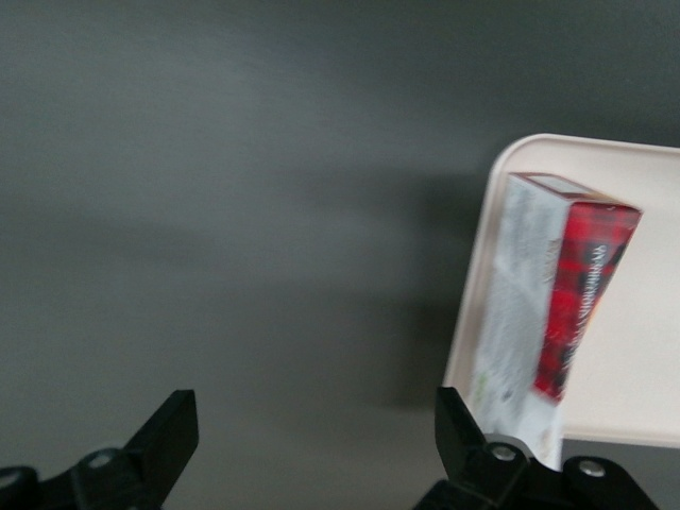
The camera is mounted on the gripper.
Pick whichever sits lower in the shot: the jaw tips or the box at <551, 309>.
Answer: The jaw tips.
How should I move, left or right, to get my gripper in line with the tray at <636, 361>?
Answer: Right.
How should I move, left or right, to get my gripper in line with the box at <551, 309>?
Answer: Right.
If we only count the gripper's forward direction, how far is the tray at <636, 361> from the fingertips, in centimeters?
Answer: ~19.5 centimeters.
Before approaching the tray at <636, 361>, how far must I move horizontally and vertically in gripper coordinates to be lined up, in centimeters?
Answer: Right: 27.8 centimeters, down: 7.2 centimeters.
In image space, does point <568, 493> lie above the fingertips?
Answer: No.
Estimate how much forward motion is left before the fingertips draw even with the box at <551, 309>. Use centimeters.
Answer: ~8.4 centimeters.
